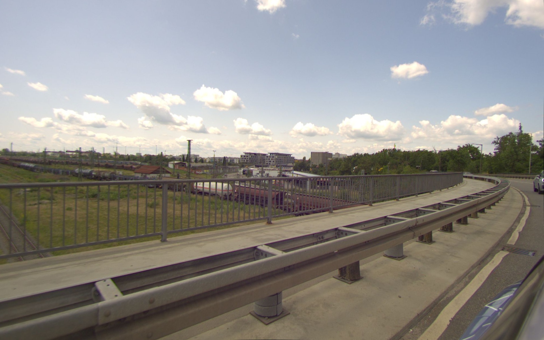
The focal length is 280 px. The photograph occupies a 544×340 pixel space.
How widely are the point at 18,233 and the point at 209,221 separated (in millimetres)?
24641

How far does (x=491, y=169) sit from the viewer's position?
72.9m

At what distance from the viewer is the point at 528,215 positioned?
8940 millimetres

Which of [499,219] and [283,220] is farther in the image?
[283,220]

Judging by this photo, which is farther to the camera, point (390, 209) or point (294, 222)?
point (294, 222)

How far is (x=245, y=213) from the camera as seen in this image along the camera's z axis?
51.1 meters

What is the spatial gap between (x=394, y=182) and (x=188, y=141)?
198 ft

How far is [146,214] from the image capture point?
48.6m

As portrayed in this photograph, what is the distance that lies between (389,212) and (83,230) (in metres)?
40.6

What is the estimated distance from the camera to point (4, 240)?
3315cm

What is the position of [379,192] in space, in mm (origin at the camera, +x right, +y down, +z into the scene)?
(3884, 852, 9822)

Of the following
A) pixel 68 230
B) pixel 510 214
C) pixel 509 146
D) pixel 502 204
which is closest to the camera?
pixel 510 214

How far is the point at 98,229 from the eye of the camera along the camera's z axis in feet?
121

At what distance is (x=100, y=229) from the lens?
37.7 metres

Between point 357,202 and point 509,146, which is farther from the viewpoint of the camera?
point 509,146

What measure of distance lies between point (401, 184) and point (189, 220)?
3861 cm

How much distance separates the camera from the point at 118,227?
3946cm

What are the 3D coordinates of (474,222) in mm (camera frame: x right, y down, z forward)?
(5226, 1355, 7138)

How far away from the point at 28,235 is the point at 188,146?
114 feet

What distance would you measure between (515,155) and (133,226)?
254ft

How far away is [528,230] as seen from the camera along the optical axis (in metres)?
6.85

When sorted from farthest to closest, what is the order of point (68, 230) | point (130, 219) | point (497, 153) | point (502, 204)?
point (497, 153)
point (130, 219)
point (68, 230)
point (502, 204)

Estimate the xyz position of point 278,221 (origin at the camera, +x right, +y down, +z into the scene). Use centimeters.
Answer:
(169, 859, 4594)
